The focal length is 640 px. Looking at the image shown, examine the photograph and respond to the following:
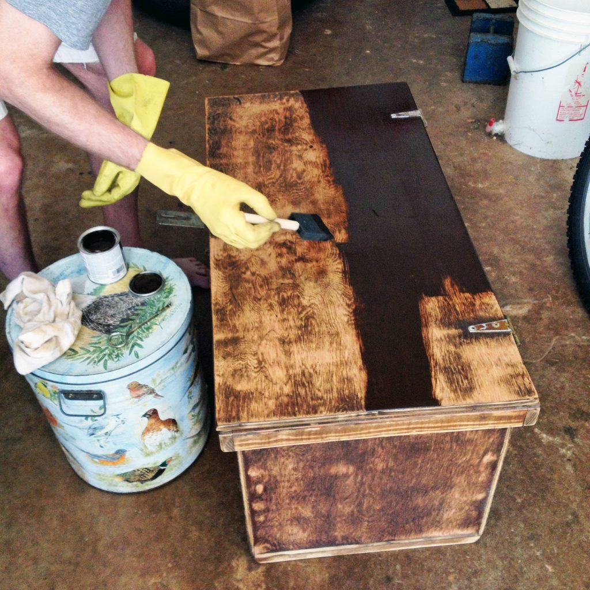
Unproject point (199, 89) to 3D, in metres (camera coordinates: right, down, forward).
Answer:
(-0.45, -0.96, 3.00)

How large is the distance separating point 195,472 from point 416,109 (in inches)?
47.0

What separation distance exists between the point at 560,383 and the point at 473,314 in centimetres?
65

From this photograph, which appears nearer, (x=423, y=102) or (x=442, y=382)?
(x=442, y=382)

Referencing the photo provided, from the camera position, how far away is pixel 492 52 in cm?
285

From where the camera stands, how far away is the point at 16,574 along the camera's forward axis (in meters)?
1.45

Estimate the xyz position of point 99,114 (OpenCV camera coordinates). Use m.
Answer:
(-0.39, -0.36, 1.29)

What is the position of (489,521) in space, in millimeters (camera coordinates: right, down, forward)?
(461, 537, 1516)

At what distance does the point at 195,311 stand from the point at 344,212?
67 centimetres

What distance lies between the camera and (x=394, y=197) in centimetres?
158

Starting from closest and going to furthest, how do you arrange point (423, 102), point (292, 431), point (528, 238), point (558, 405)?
1. point (292, 431)
2. point (558, 405)
3. point (528, 238)
4. point (423, 102)

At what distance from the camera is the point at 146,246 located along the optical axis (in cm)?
222

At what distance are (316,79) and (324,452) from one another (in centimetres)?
224

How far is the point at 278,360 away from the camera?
1224 mm

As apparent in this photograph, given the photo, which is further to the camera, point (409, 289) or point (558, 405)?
point (558, 405)

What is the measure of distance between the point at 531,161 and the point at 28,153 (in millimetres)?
2048

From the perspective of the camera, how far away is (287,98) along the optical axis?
6.37ft

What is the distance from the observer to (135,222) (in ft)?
6.41

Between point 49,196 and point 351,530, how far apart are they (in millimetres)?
1730

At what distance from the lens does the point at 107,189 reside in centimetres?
166

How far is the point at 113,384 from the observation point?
4.19 ft

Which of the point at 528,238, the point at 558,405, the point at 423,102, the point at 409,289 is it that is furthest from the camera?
the point at 423,102

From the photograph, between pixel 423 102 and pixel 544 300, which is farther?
pixel 423 102
